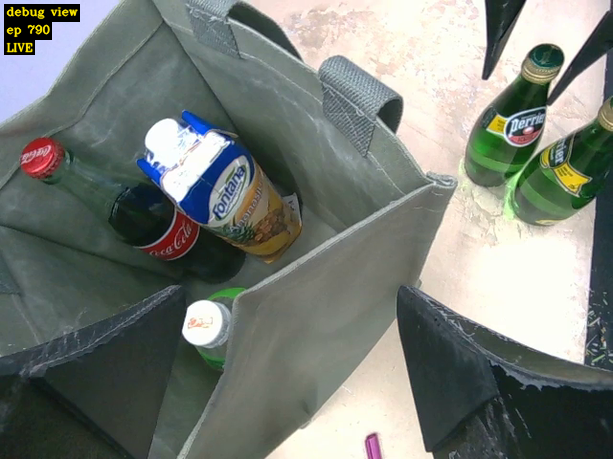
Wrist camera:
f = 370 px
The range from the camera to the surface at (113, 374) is 3.7 in.
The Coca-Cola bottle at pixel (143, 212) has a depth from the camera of 12.5 in.
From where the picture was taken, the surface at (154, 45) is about 10.5 in away.
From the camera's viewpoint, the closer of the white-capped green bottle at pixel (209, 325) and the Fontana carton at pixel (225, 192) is the white-capped green bottle.
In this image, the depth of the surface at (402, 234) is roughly 7.8 in.
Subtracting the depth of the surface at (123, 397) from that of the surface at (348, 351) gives 11.0 in.
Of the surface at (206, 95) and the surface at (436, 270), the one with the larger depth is the surface at (436, 270).
